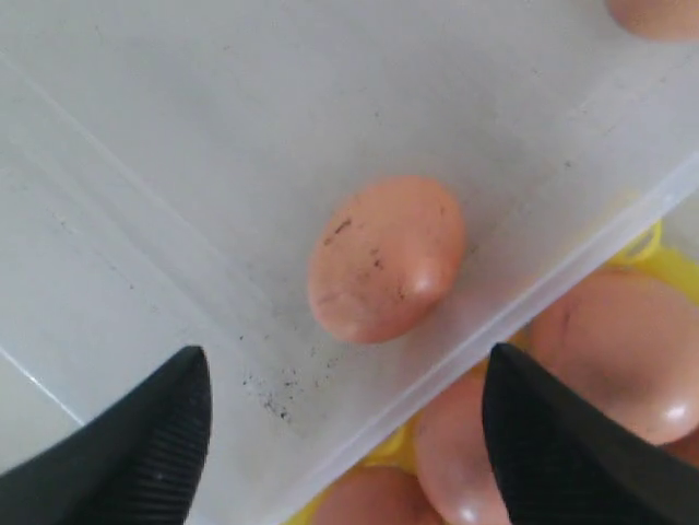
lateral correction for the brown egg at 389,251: right 1.2 centimetres
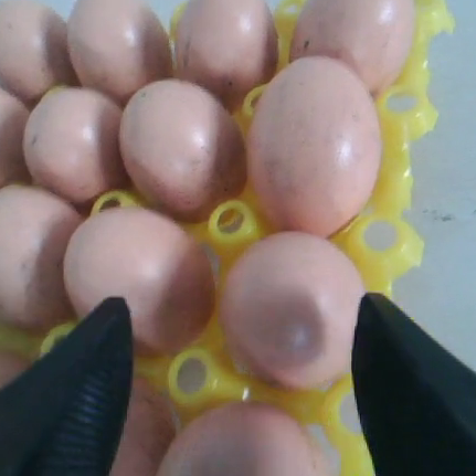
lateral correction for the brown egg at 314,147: right 2.2 centimetres
